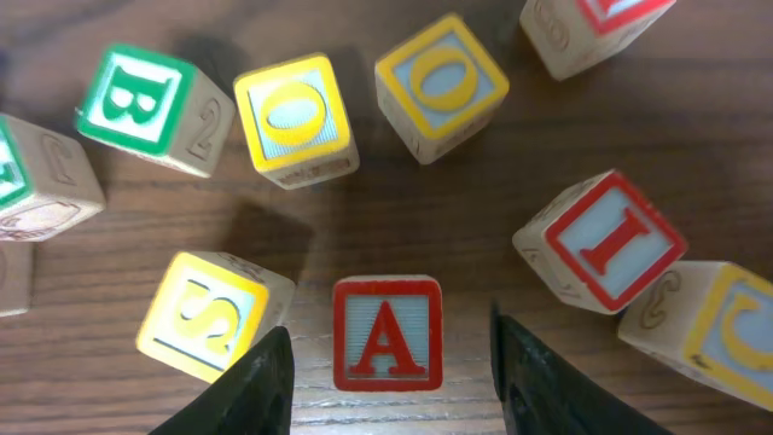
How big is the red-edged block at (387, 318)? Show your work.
Physical size ≈ 3.0 cm
Endpoints: (387, 276), (387, 390)
Size in the image = 390 − 276 = 114 px
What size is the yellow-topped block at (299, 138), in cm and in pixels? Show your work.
Physical size ≈ 3.8 cm
Endpoints: (279, 65), (312, 182)
Size in the image = √((312 − 279)² + (182 − 65)²) = 122 px
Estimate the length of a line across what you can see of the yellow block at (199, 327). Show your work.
Physical size ≈ 3.0 cm
Endpoints: (181, 370), (225, 269)
Size in the image = √((225 − 181)² + (370 − 269)²) = 110 px
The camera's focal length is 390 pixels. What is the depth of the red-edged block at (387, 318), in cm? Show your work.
Distance = focal length × physical size / size in the image = 390 × 3.0 / 114 = 10.3 cm
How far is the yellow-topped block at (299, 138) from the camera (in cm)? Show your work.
Distance = focal length × physical size / size in the image = 390 × 3.8 / 122 = 12.1 cm
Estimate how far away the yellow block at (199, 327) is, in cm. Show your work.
Distance = focal length × physical size / size in the image = 390 × 3.0 / 110 = 10.6 cm
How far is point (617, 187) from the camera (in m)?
0.11
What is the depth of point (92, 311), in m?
0.14
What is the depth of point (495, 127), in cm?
14.3
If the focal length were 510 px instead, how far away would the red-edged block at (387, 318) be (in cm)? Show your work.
Distance = focal length × physical size / size in the image = 510 × 3.0 / 114 = 13.4 cm
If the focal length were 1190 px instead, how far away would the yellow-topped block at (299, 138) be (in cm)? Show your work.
Distance = focal length × physical size / size in the image = 1190 × 3.8 / 122 = 37.1 cm
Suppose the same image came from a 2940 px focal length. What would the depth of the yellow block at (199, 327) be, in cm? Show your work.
Distance = focal length × physical size / size in the image = 2940 × 3.0 / 110 = 80.2 cm
